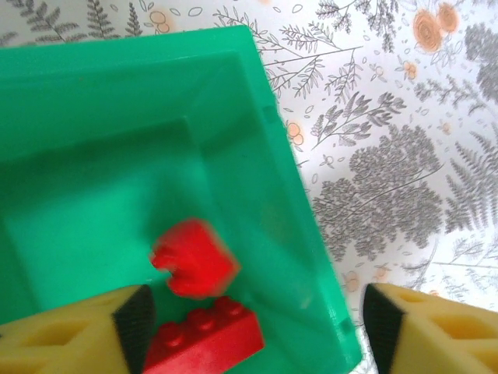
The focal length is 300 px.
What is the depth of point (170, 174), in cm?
17.1
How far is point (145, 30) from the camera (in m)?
0.17
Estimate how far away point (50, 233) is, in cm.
14.3
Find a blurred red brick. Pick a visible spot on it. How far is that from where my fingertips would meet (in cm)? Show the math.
Where the fingertips would meet: pixel (257, 298), depth: about 9.4 cm
Blurred red brick: pixel (193, 259), depth: about 13.6 cm
Forward = object depth - fingertip depth = 13.6 - 9.4 = 4.2 cm
Right of the fingertips: about -2.8 cm
Down from the fingertips: about -0.2 cm
Straight-line distance = sqrt(forward^2 + right^2 + down^2) = sqrt(4.2^2 + (-2.8)^2 + (-0.2)^2) = 5.1 cm
